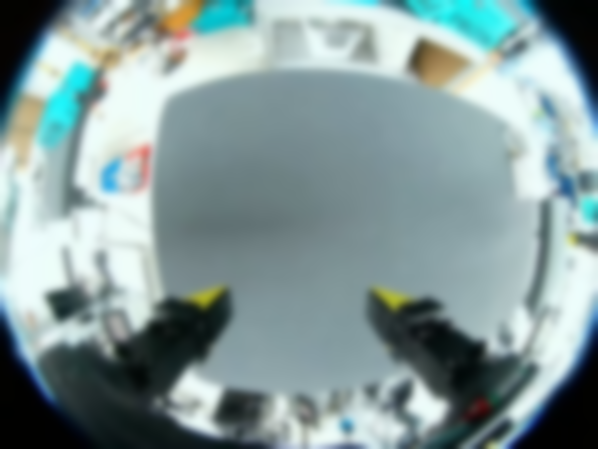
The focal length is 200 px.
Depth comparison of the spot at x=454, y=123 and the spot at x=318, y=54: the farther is the spot at x=318, y=54.
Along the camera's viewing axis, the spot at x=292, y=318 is 32.5 cm out.
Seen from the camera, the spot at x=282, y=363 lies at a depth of 33.1 cm.
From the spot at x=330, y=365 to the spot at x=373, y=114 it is 50.3 cm.
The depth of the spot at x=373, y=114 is 31.0 cm.
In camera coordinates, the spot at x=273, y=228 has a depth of 31.9 cm.
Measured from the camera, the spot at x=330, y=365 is 33.0 cm away.
